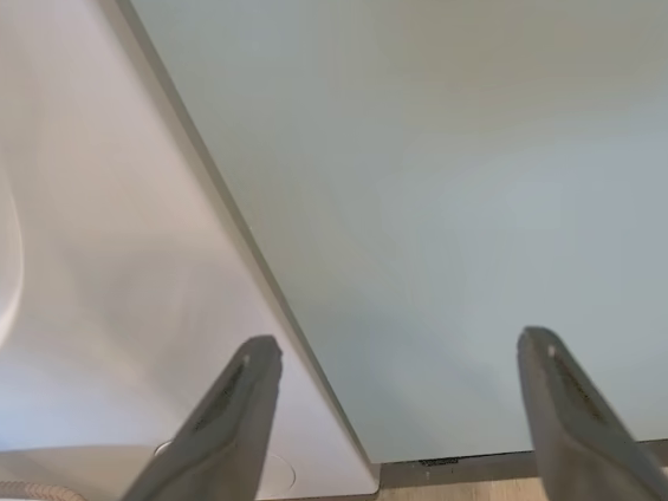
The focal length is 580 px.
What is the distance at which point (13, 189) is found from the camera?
283 mm

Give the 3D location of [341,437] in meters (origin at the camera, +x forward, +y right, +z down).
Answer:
(0.413, 0.005, 0.137)

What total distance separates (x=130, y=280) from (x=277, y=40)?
162 millimetres

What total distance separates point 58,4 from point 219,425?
0.197 meters

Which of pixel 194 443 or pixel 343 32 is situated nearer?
pixel 194 443

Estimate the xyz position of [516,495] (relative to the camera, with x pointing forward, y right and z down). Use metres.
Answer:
(0.459, 0.152, 0.207)

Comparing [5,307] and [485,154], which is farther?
[5,307]

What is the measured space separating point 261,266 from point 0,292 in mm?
166

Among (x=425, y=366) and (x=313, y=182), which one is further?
(x=425, y=366)

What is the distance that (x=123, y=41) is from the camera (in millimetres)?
228

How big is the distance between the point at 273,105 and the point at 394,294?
11.7 cm

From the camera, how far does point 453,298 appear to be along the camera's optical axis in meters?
0.298

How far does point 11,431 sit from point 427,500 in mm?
333

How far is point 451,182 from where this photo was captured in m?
0.248

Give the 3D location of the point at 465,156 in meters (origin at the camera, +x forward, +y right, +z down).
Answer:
(0.239, 0.055, -0.039)

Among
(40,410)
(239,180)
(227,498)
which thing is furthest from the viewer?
(40,410)

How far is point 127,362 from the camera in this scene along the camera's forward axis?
14.59 inches

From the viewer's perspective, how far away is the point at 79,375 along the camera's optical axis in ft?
1.265

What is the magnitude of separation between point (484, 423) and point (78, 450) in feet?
1.029

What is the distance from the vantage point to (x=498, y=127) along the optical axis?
22.7 cm

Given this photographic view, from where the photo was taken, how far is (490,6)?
197mm

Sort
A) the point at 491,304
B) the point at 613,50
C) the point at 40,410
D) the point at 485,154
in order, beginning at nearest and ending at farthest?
the point at 613,50 < the point at 485,154 < the point at 491,304 < the point at 40,410

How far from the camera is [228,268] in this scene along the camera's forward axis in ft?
0.996
